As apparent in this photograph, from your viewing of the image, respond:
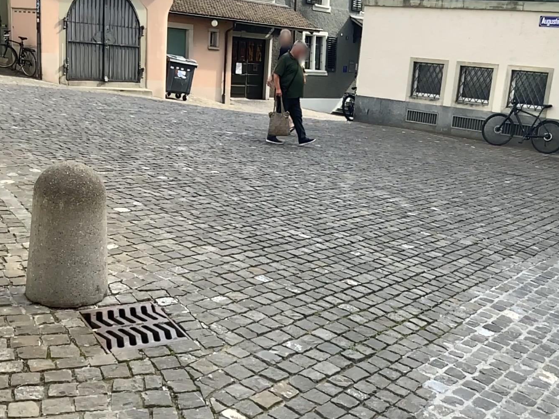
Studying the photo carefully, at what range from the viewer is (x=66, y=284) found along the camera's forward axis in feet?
11.1

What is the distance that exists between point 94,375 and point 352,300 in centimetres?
176

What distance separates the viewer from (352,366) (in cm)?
311

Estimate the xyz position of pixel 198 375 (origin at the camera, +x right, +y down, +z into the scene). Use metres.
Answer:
(-0.34, 0.70, 2.81)

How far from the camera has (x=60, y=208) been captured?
331 cm

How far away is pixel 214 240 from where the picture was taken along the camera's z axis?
481 centimetres

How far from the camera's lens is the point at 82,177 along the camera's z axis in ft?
11.0

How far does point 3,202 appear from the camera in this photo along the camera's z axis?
16.6 feet

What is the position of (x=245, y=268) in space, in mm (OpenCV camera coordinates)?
(-214, 381, 4311)

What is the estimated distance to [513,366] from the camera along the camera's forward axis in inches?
134

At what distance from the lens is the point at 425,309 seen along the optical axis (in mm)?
4032

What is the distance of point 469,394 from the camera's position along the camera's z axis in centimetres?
300

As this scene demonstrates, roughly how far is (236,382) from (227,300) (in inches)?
37.9

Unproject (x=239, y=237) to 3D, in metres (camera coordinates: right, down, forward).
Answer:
(-0.29, 0.21, 5.00)
